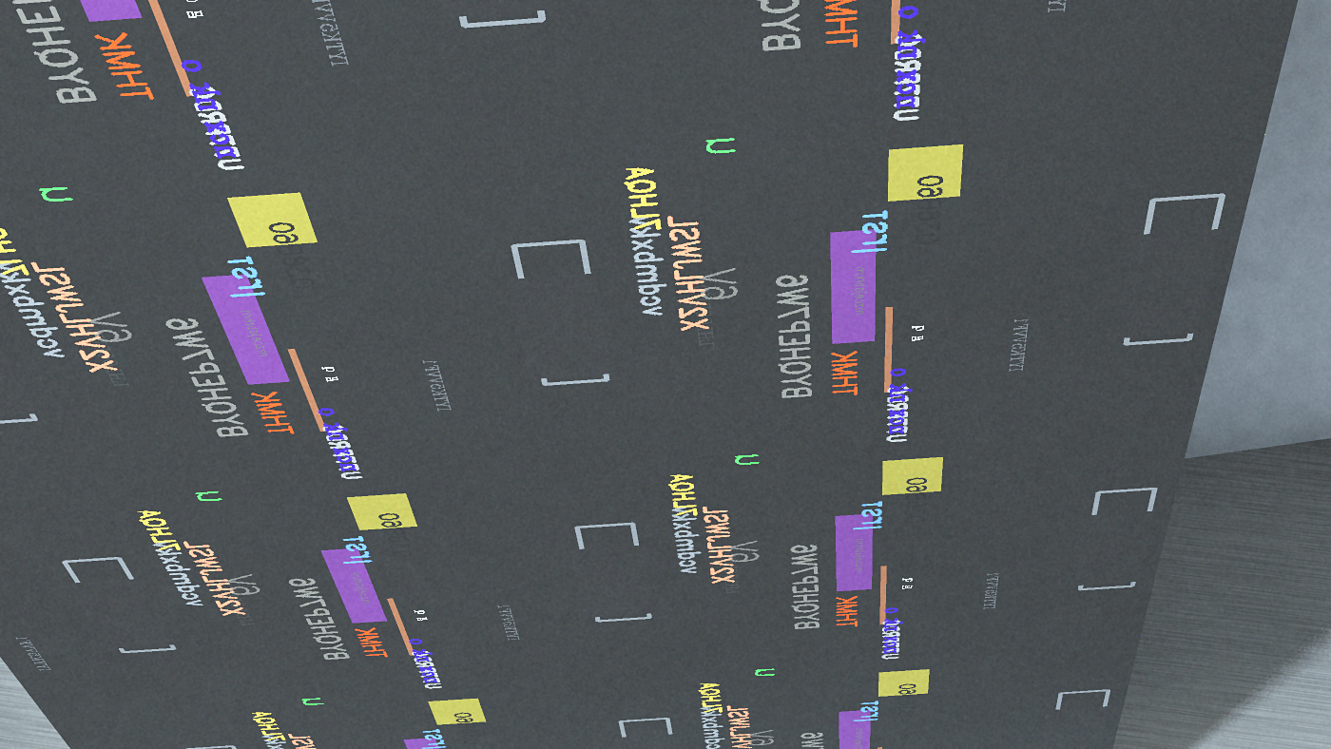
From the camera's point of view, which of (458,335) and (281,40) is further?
(458,335)

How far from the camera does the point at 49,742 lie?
0.508m

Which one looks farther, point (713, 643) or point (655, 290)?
point (713, 643)

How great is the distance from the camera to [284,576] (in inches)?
14.56

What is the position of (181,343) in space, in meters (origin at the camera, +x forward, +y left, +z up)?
(0.310, 0.061, 0.004)

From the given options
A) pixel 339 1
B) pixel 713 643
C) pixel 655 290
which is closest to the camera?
pixel 339 1

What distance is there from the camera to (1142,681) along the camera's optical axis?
498 millimetres

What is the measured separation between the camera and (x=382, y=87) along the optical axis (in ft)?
0.871

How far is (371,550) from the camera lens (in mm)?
363

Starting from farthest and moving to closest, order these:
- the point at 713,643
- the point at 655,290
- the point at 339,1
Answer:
the point at 713,643 → the point at 655,290 → the point at 339,1

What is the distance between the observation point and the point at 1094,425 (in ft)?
1.111

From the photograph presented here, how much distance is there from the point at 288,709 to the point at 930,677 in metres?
0.109

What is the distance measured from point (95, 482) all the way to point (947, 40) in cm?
14.4

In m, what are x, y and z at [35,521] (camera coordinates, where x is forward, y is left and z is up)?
(0.351, 0.090, -0.021)

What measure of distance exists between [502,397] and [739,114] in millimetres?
69

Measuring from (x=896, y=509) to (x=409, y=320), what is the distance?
3.46 inches

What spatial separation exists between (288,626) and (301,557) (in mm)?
25

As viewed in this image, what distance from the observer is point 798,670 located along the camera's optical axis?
1.342ft

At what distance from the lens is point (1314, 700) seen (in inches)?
19.43

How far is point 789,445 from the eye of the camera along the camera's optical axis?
1.116ft

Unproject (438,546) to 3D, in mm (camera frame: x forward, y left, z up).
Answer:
(363, 34, -25)

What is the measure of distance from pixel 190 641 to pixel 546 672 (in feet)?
0.192

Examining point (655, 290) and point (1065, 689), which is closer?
point (655, 290)
